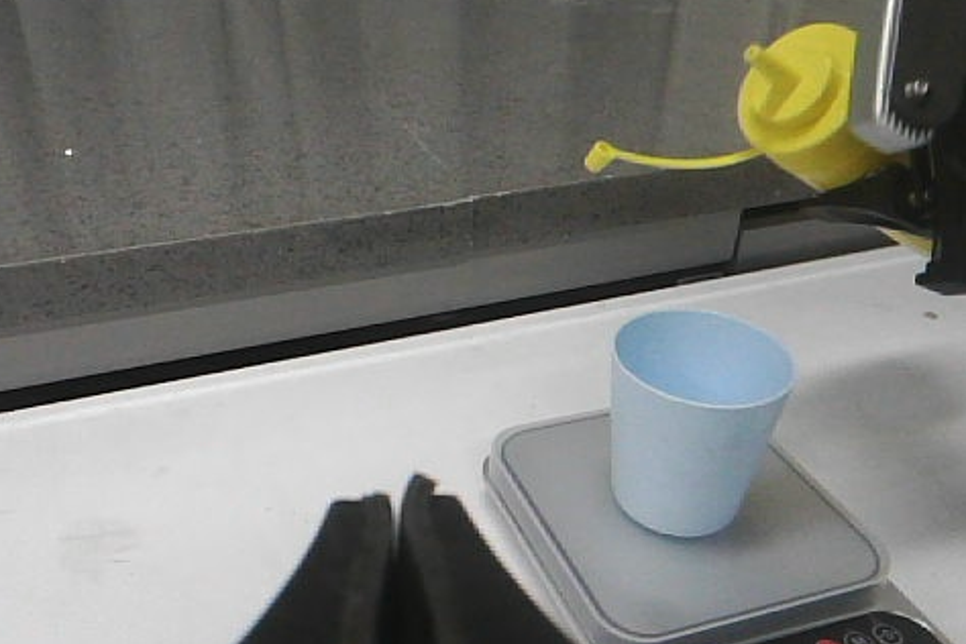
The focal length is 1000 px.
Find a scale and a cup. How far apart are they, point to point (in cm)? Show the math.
Scale: pixel (765, 632), depth ≈ 42.3 cm
Cup: pixel (702, 378), depth ≈ 46.2 cm
Difference in the image plane ≈ 10.6 cm
Depth difference = 46.2 - 42.3 = 3.9 cm
Distance = √(difference in the image plane² + depth difference²) = √(10.6² + 3.9²) = 11.3 cm
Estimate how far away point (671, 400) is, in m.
0.41
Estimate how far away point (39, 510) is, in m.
0.52
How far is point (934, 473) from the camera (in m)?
0.54
